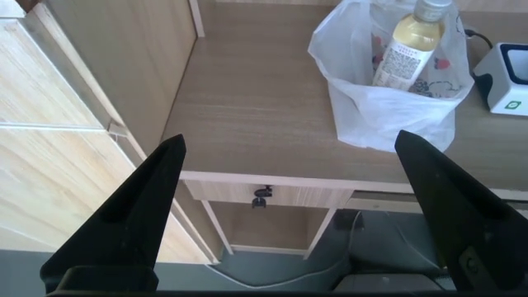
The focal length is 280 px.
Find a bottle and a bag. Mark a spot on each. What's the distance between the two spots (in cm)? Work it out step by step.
Bottle: pixel (418, 31), depth ≈ 34.4 cm
Bag: pixel (376, 110), depth ≈ 35.2 cm
Offset in the image plane ≈ 11.1 cm
Depth offset = 35.2 − 34.4 = 0.8 cm
Straight-line distance = √(offset in the image plane² + depth offset²) = √(11.1² + 0.8²) = 11.1 cm
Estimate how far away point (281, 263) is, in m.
0.964
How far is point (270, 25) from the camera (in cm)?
58.3
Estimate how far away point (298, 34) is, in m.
0.567
